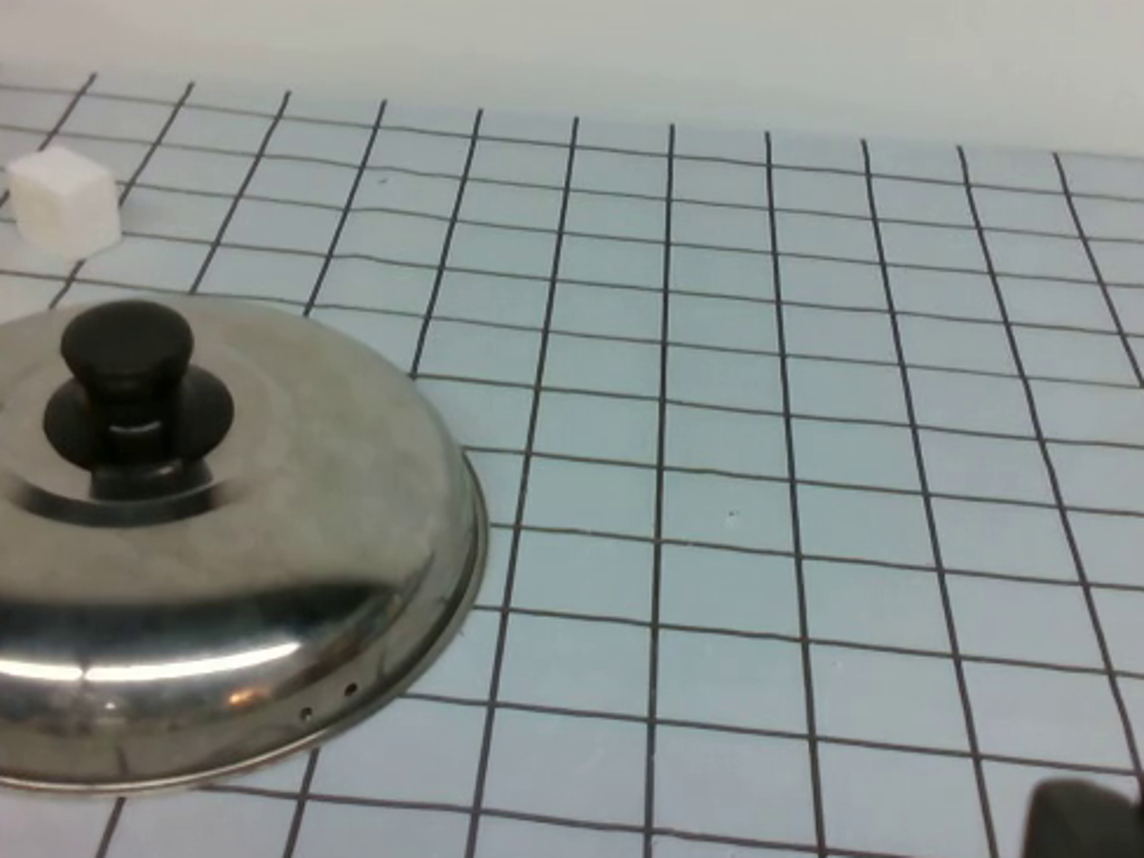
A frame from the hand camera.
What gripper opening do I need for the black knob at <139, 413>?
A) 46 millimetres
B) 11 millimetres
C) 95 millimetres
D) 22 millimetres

A) 46 millimetres

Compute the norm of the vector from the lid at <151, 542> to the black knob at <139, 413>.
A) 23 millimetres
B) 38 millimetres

B) 38 millimetres

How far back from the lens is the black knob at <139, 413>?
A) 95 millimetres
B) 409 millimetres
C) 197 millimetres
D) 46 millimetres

B) 409 millimetres

